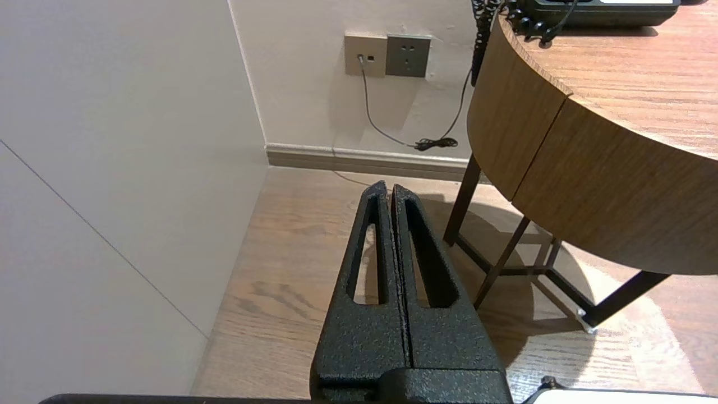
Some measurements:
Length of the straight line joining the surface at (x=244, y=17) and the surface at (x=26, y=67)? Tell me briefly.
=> Somewhere around 451 mm.
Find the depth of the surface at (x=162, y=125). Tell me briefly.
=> The depth is 537 mm.
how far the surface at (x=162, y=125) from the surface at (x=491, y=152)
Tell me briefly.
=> The distance is about 464 mm.
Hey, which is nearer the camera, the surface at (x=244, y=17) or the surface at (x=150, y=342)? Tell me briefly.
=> I'd say the surface at (x=150, y=342).
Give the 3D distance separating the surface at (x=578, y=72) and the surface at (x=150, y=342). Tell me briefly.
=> They're about 661 mm apart.
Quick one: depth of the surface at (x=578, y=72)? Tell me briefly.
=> Its depth is about 336 mm.
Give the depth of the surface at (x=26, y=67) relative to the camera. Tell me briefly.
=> 333 mm, roughly.
